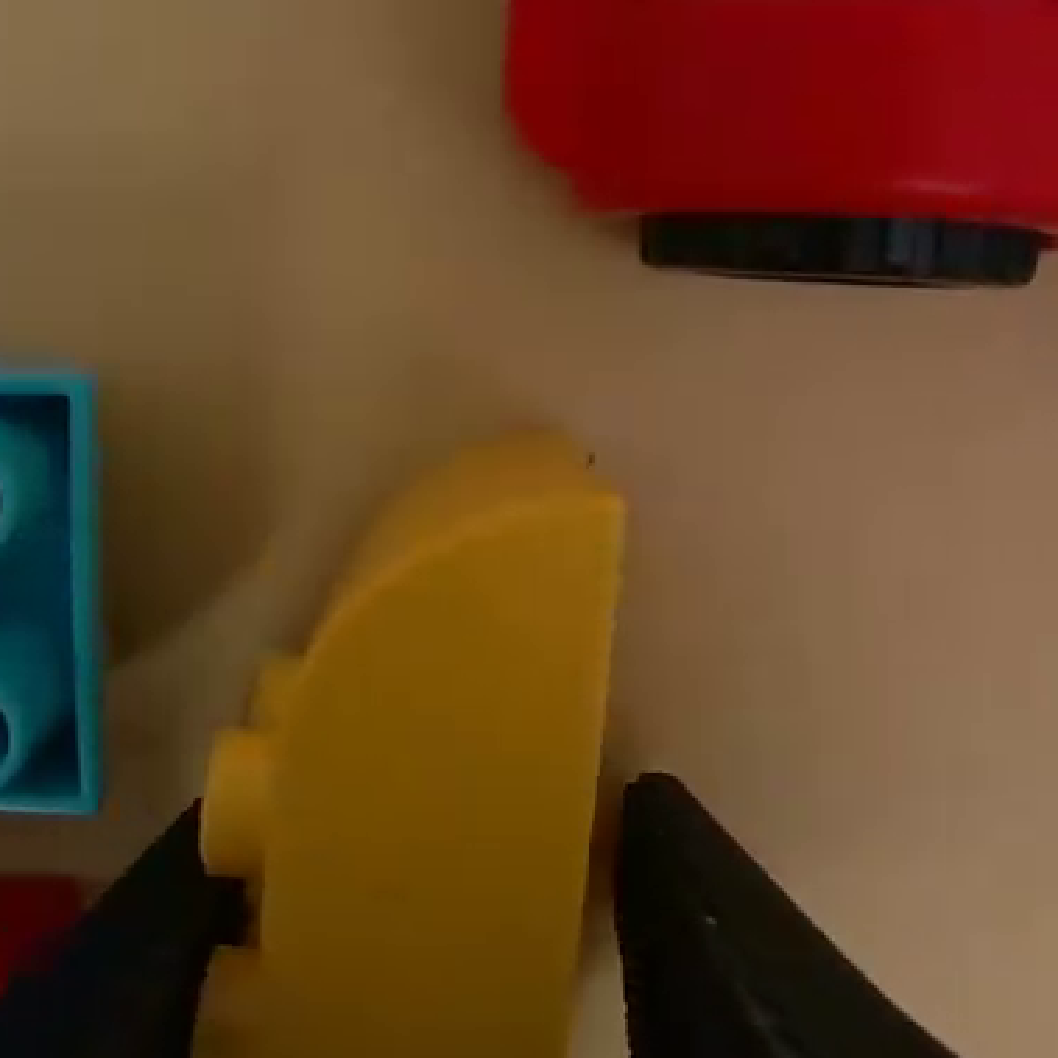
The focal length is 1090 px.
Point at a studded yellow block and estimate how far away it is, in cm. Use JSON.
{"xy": [400, 805], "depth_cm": 6.9}
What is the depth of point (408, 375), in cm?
9.4
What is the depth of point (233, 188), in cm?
9.2
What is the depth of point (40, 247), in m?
0.094
